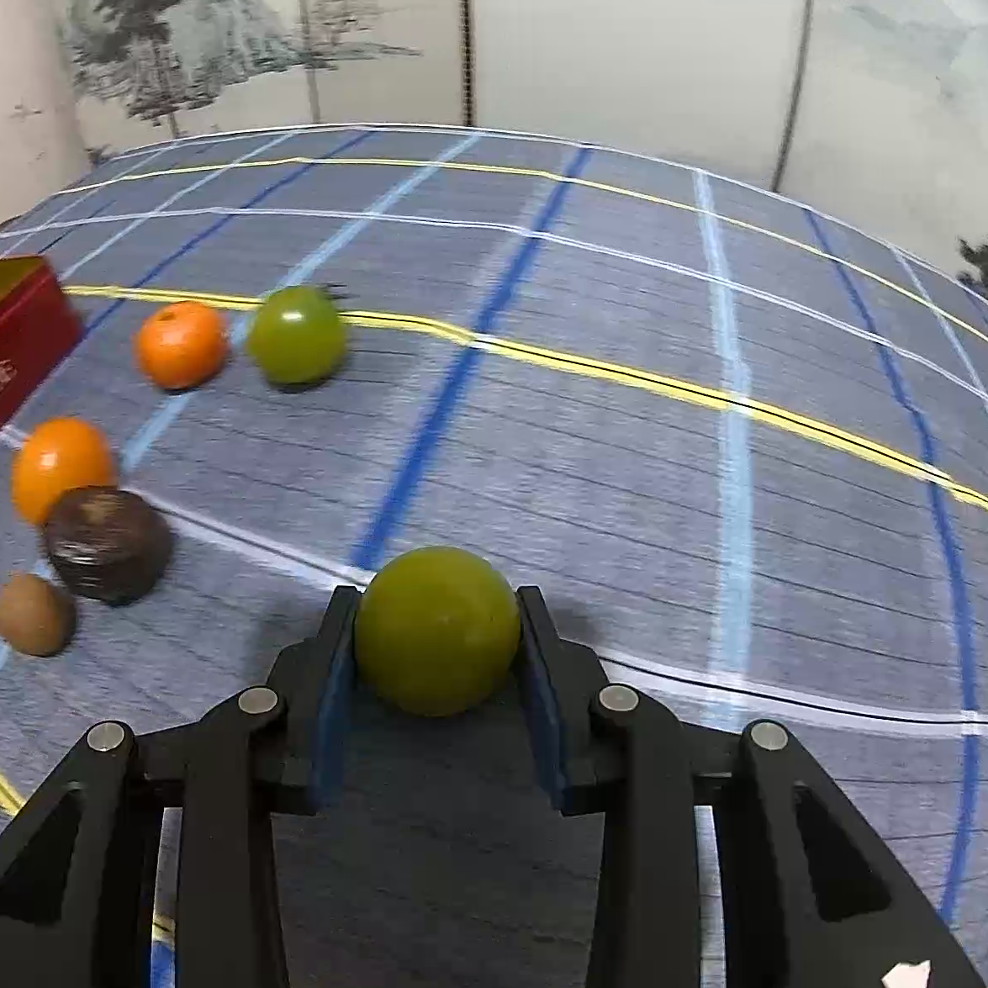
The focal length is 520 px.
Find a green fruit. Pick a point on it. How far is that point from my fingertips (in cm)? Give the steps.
Where the fingertips would meet: pixel (437, 610), depth ≈ 12.9 cm
Green fruit: pixel (436, 630), depth ≈ 9.2 cm
Ahead = object depth − fingertip depth = 9.2 − 12.9 = -3.7 cm
Right of the fingertips ≈ 0.0 cm
Down from the fingertips ≈ -0.7 cm
Distance = √(ahead² + right² + down²) = √((-3.7)² + 0.0² + (-0.7)²) = 3.8 cm
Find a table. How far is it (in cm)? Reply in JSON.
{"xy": [691, 487], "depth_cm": 15.1}
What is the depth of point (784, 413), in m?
0.170
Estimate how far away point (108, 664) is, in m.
0.119
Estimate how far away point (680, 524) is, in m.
0.142
